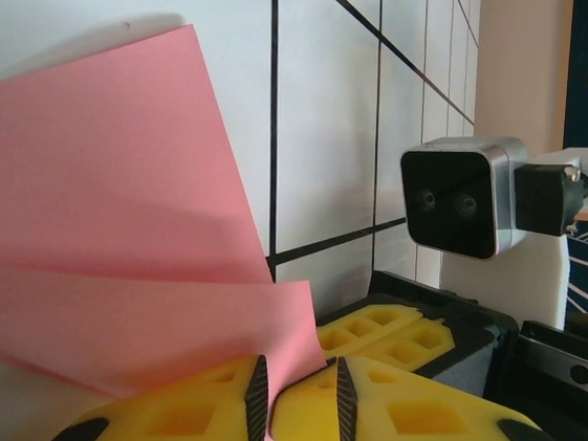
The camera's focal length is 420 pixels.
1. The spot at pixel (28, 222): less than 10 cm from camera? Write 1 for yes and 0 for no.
1
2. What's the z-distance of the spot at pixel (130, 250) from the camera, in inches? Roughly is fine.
Depth: 3 in.
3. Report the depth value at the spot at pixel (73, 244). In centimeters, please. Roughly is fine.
8 cm, roughly.
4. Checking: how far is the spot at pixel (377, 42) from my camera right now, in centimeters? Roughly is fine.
Close to 21 cm.
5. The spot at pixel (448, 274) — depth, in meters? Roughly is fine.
It's about 0.18 m away.
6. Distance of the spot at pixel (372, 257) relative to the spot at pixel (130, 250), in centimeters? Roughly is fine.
approx 16 cm
